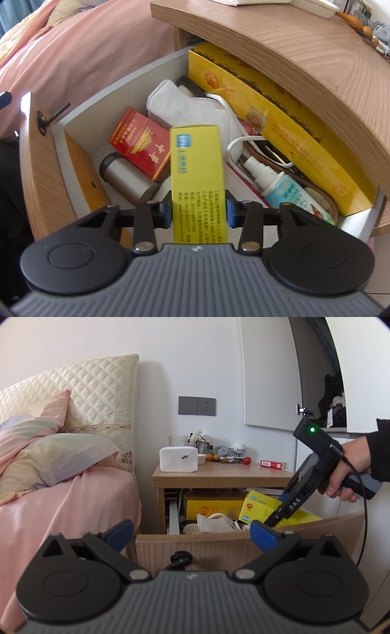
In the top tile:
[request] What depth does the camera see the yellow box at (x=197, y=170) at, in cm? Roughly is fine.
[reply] It's about 12 cm away.
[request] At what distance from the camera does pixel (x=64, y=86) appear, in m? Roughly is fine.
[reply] It's 0.25 m away.
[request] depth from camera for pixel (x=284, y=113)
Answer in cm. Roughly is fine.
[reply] That's 15 cm.
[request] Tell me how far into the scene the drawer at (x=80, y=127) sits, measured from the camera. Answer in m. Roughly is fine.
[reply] Close to 0.19 m.
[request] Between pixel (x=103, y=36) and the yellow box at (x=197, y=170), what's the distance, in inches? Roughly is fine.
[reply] approx 12 in
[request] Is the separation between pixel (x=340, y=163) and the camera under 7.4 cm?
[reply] no
